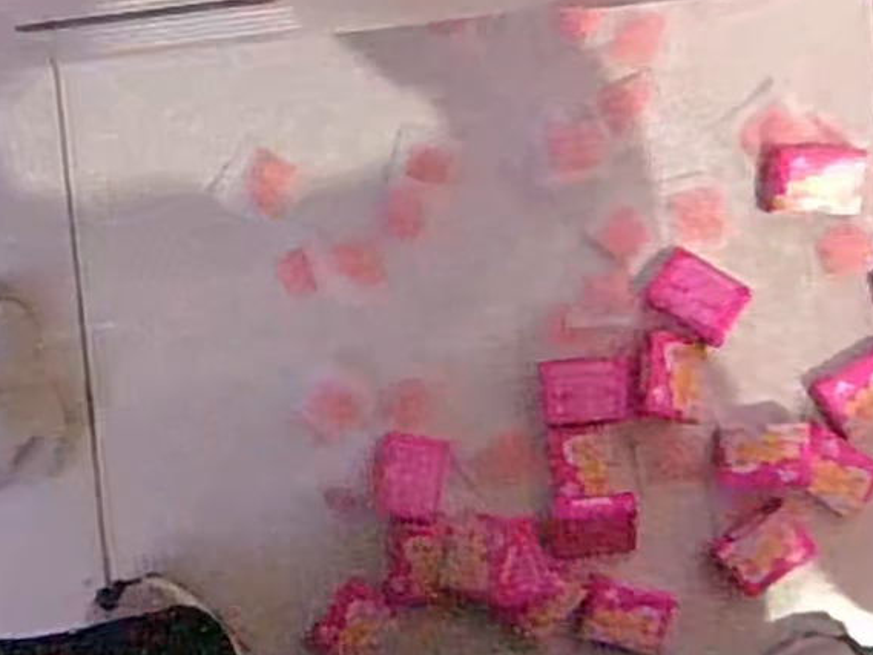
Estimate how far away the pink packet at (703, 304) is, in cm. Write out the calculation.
Edge pixels: (647, 269), (737, 323)
Physical size ≈ 6.2 cm
Apparent size = √((737 − 647)² + (323 − 269)²) = 105 px
Focal length ≈ 1110 px
Distance from the camera = focal length × physical size ÷ apparent size = 1110 × 6.2 ÷ 105 = 65.5 cm
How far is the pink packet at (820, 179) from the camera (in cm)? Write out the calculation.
Edge pixels: (757, 179), (867, 179)
Physical size ≈ 6.5 cm
Apparent size = 867 − 757 = 110 px
Distance from the camera = focal length × physical size ÷ apparent size = 1110 × 6.5 ÷ 110 = 65.6 cm
